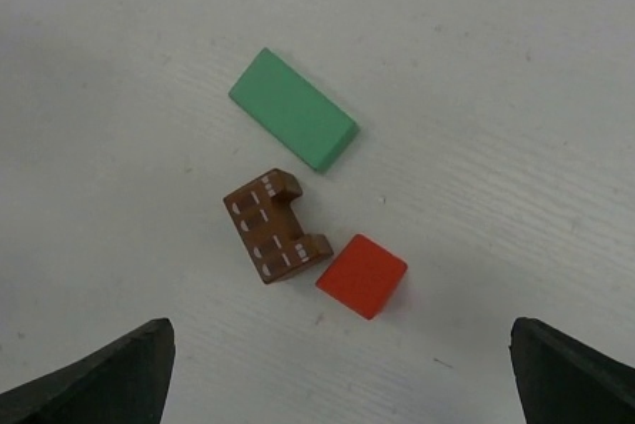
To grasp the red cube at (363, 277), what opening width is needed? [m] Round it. 0.03
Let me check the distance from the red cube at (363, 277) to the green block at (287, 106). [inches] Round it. 3
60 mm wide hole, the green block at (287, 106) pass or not yes
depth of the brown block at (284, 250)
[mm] 246
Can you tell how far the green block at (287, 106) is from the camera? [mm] 259
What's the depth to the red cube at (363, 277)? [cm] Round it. 25
